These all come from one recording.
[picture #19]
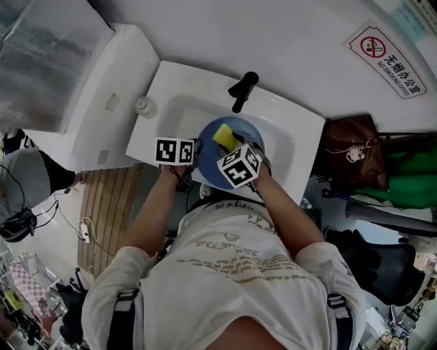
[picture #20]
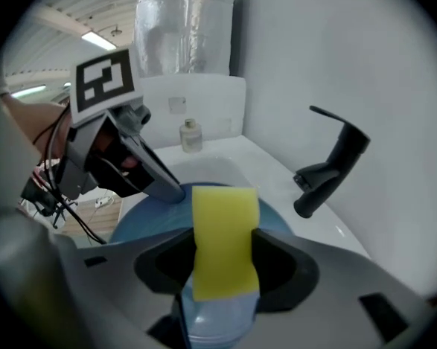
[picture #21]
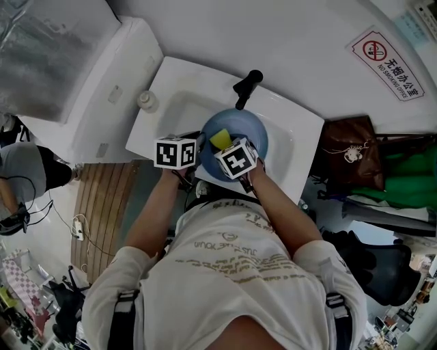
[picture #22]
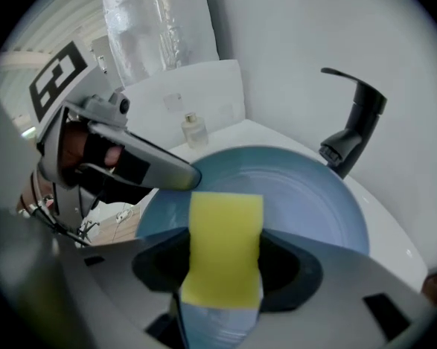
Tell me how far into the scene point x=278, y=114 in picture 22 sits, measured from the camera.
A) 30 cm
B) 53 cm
A) 30 cm
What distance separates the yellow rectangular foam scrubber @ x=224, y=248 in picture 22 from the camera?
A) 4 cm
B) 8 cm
B) 8 cm
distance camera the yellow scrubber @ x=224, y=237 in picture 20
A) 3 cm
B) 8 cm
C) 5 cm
B) 8 cm
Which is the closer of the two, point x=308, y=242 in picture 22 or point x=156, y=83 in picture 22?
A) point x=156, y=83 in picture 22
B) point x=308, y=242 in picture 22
B) point x=308, y=242 in picture 22
